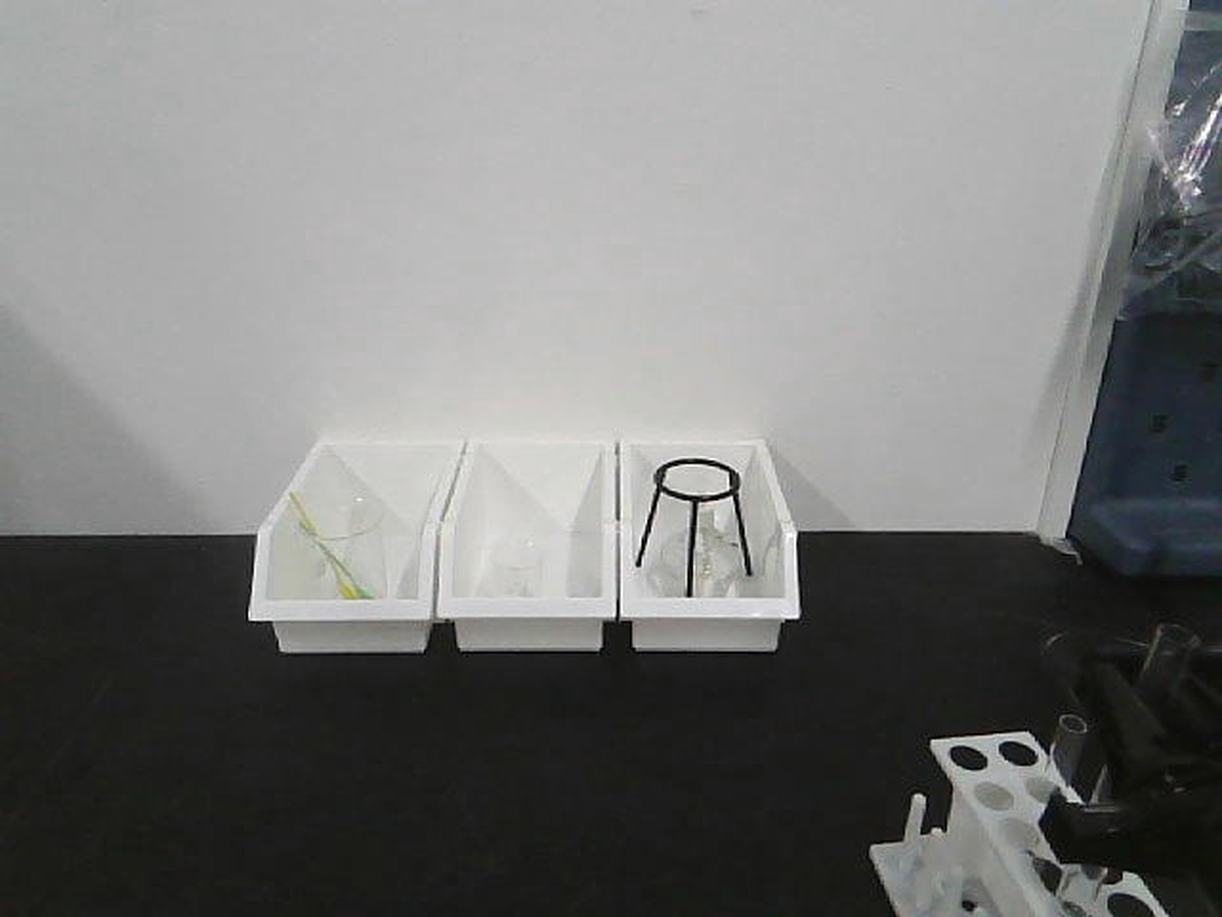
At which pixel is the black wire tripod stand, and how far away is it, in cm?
(661, 469), 98.9 cm
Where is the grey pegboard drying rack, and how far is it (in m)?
(1148, 497), 0.985 m
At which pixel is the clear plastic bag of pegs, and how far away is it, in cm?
(1175, 264), 82.1 cm
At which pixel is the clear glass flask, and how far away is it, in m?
(718, 572), 0.920 m
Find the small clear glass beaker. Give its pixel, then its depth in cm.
(518, 558), 97.0 cm
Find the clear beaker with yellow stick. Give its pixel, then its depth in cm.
(350, 547), 99.0 cm
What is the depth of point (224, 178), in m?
0.89
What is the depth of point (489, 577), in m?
0.95
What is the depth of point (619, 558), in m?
0.82
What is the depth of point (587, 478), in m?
1.00
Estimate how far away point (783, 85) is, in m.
0.85
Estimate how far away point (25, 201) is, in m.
0.88
